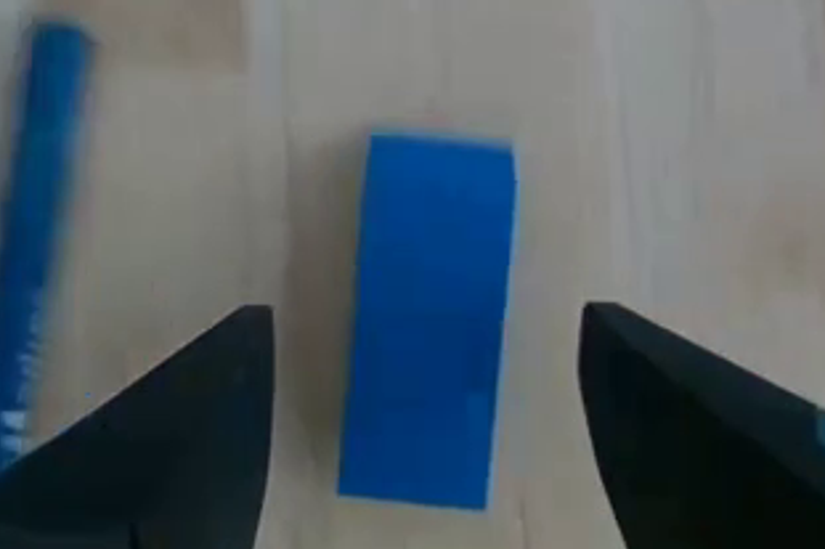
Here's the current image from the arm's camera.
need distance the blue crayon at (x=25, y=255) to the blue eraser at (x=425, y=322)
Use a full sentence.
The actual distance between the blue crayon at (x=25, y=255) and the blue eraser at (x=425, y=322) is close to 0.058 m.
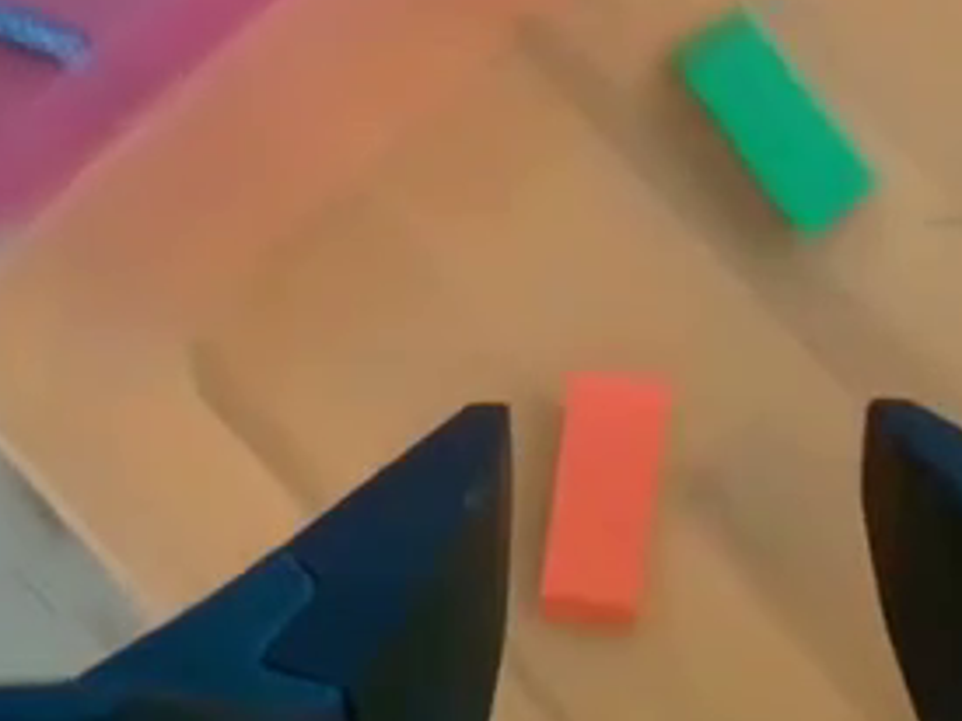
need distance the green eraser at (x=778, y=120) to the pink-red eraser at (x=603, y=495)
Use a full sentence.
The actual distance between the green eraser at (x=778, y=120) and the pink-red eraser at (x=603, y=495) is close to 0.085 m.
